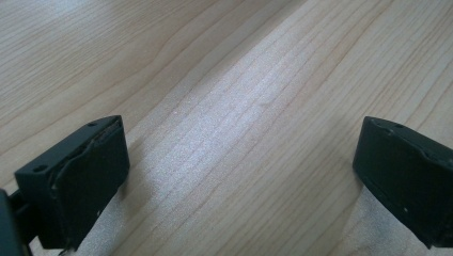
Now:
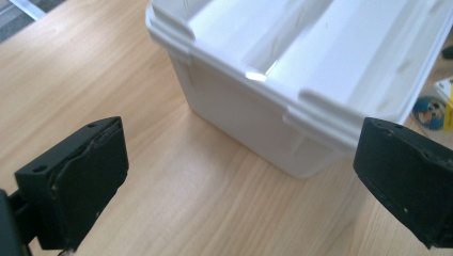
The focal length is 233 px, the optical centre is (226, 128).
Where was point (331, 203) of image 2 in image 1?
hidden
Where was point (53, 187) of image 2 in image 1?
on the gripper
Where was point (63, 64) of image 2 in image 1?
out of view
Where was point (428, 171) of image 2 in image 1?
on the gripper
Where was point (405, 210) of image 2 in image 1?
on the gripper
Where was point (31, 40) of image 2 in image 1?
out of view
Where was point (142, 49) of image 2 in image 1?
out of view
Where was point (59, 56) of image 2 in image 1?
out of view
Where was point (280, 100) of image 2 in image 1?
out of view
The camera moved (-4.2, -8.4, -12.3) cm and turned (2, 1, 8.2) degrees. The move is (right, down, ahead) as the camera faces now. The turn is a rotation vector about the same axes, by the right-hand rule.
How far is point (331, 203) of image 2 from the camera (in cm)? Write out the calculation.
Match in image 1: hidden, so can't triangulate
Estimated depth ≈ 23.1 cm
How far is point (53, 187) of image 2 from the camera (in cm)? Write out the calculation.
Match in image 1: it moves with the camera, so can't triangulate
Estimated depth ≈ 5.4 cm
